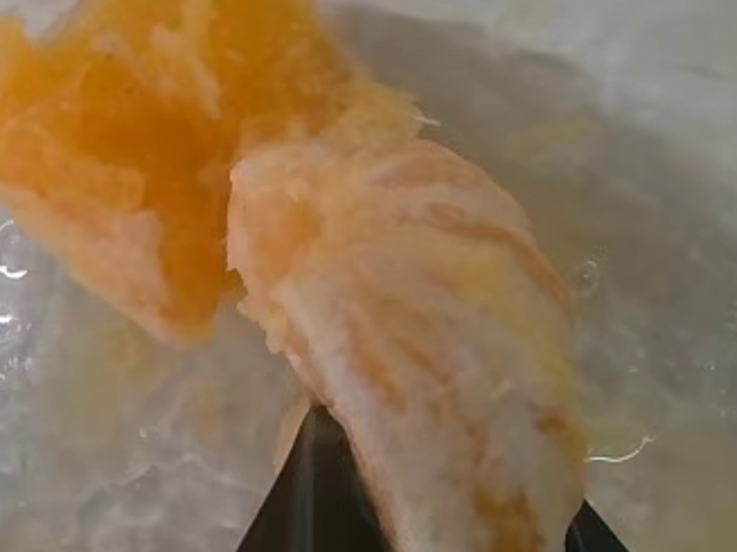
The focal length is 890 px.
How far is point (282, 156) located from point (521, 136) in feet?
0.090

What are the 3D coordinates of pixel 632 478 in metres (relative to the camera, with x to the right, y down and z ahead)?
(0.030, 0.024, 0.104)

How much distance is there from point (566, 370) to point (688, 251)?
0.037 m

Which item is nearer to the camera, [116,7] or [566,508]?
[566,508]

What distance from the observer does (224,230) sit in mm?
94

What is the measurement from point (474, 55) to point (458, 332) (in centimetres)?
4.2

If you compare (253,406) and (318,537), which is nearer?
(318,537)

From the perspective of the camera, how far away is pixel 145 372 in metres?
0.110

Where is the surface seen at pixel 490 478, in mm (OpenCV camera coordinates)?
(9, 15, 64)

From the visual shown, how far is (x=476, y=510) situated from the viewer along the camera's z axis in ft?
0.210

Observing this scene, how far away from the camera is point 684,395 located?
0.104 metres

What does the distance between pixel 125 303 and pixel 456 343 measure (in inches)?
1.81

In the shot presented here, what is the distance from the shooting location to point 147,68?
3.72 inches

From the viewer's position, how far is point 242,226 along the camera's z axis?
9.1 centimetres

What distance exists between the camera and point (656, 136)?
0.104m

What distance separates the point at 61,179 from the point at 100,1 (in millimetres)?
20

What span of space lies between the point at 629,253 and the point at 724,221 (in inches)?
0.44

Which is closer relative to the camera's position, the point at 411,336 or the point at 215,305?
the point at 411,336

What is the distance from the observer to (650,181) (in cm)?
10.4

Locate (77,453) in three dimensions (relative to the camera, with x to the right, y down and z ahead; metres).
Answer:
(-0.039, 0.024, 0.115)

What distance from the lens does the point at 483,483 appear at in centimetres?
6.4
